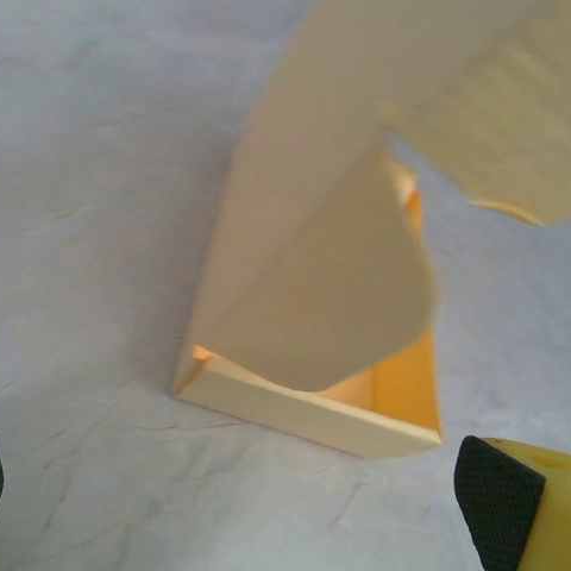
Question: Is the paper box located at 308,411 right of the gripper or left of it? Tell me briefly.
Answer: To grasp the paper box located at 308,411, the jaws have to slide right.

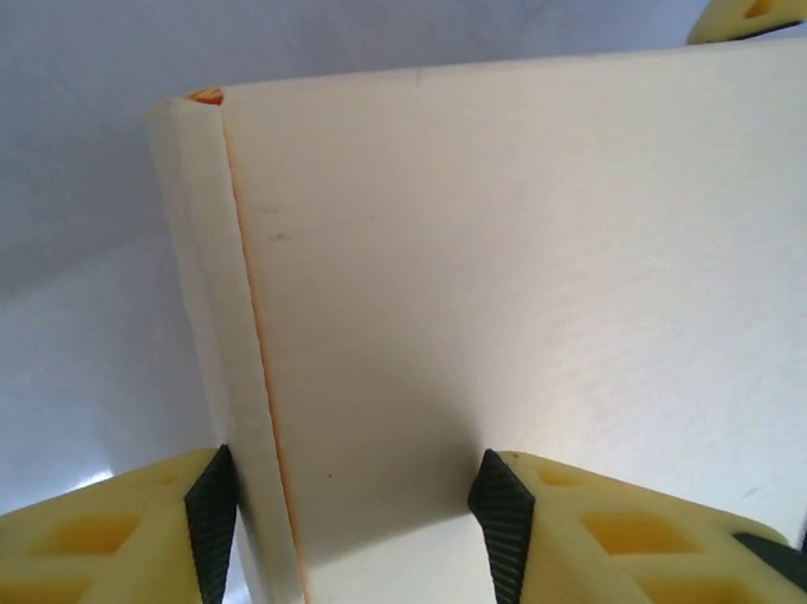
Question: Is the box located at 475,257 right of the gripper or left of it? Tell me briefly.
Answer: To grasp the box located at 475,257, the jaws have to slide right.

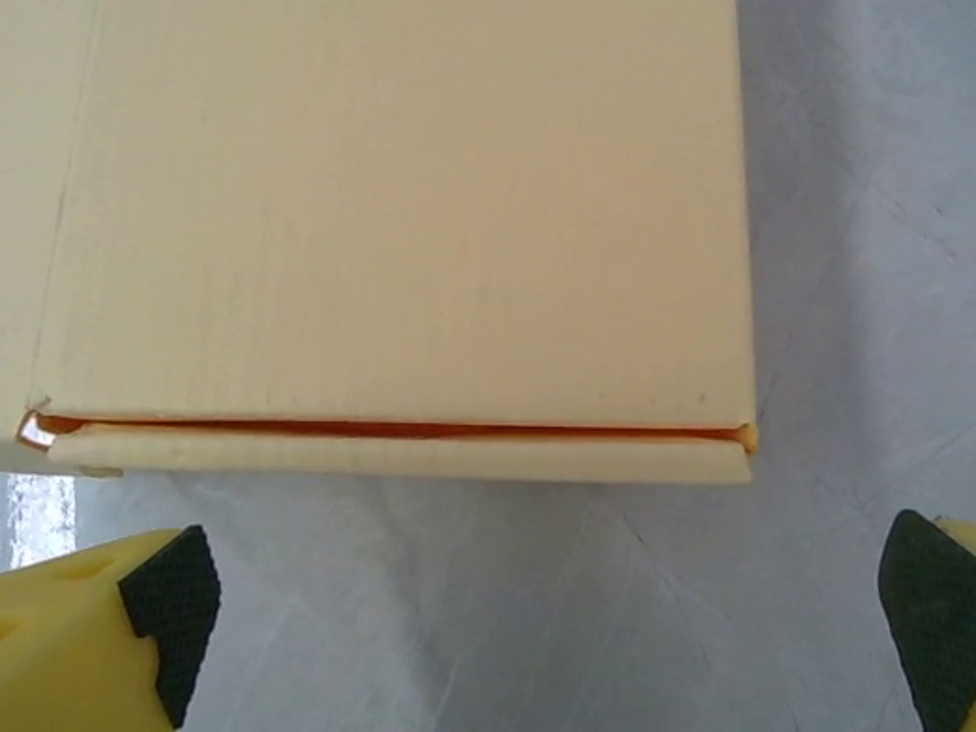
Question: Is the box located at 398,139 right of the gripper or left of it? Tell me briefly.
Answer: To grasp the box located at 398,139, the jaws have to slide left.

